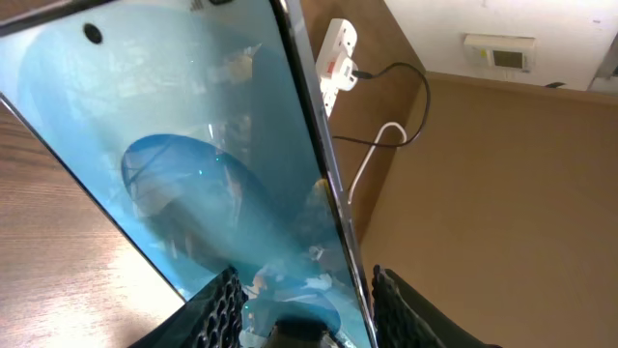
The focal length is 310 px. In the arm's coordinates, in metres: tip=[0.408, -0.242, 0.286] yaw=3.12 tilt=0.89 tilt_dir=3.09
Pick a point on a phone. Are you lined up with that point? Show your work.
Phone: at (161, 90)
Going straight down, the gripper lands at: (306, 285)
Error right in the image ≈ -0.020 m
Error up in the image ≈ 0.059 m
Image right, in the arm's axes = (cos(yaw), sin(yaw)) = (cos(3.12), sin(3.12)) = (-1.000, 0.022)
Image up, in the arm's axes = (-sin(yaw), cos(yaw)) = (-0.022, -1.000)
Move = error right · image right + error up · image up = -0.020 · (-1.000, 0.022) + 0.059 · (-0.022, -1.000) = (0.019, -0.059) m
Goal = tip + move = (0.408, -0.242) + (0.019, -0.059) = (0.427, -0.301) m
Length of the move = √(0.019² + (-0.059)²) = 0.062 m
Lined up (within 0.02 m)? 0.062 ≥ 0.02, so no
